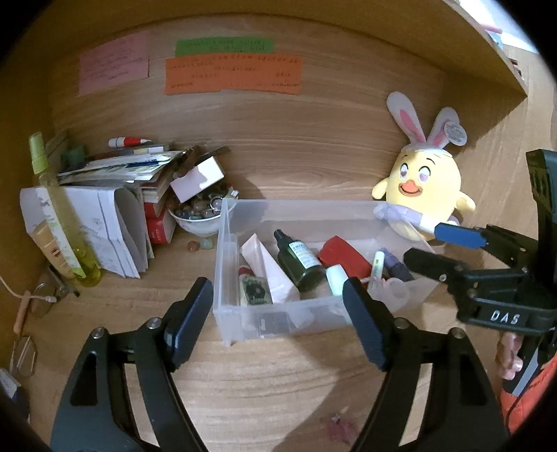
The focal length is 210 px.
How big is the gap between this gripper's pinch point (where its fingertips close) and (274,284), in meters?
0.109

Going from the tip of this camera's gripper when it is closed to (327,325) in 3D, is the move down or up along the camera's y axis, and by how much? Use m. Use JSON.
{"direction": "down", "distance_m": 0.071}

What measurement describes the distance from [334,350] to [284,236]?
16.1 cm

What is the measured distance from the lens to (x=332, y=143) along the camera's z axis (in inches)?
13.92

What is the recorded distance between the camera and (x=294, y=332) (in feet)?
0.657

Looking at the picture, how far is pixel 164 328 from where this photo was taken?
6.9 cm

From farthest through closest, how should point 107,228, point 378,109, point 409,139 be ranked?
point 409,139 > point 378,109 > point 107,228

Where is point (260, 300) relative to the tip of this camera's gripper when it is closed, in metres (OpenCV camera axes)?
(-0.018, 0.045, 0.084)

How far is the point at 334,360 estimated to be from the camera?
184 millimetres

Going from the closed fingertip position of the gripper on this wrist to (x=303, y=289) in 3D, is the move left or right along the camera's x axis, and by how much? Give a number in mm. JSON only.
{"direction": "right", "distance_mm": 30}

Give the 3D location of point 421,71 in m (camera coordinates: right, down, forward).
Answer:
(0.287, -0.308, 0.271)

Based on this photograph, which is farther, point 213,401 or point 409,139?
point 409,139

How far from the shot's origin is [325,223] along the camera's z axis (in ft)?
1.037

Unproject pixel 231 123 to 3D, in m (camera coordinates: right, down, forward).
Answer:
(-0.074, -0.159, 0.305)

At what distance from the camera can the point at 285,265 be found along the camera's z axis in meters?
0.251

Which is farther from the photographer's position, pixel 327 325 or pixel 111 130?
pixel 111 130

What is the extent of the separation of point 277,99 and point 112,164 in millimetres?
258

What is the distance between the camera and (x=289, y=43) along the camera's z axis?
0.239m

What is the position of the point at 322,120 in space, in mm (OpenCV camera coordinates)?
(76, -176, 326)

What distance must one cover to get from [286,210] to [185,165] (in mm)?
148

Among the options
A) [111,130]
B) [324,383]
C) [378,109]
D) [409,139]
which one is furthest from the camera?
[409,139]

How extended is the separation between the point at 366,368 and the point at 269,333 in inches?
4.38

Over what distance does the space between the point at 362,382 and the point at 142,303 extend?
26.6cm

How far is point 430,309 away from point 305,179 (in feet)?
1.010

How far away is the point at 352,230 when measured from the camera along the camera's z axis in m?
0.334

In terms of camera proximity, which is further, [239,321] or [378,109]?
[378,109]

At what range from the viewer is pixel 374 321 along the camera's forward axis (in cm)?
7.4
